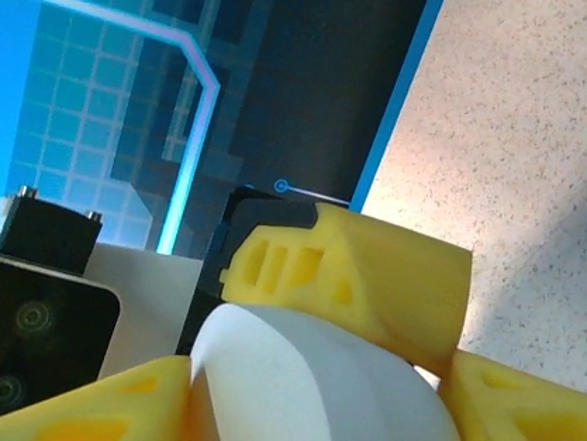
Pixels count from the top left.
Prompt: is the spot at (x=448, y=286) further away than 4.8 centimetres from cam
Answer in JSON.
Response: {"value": true}

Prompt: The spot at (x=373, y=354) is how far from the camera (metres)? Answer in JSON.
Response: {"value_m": 0.077}

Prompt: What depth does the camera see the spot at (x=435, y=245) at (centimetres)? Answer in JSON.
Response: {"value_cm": 9.8}

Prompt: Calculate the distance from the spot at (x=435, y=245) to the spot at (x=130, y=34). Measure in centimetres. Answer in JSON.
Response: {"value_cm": 58.9}

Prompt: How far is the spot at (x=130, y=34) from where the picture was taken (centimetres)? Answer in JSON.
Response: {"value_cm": 60.6}

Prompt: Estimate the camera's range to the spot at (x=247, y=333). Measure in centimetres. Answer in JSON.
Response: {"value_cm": 8.2}

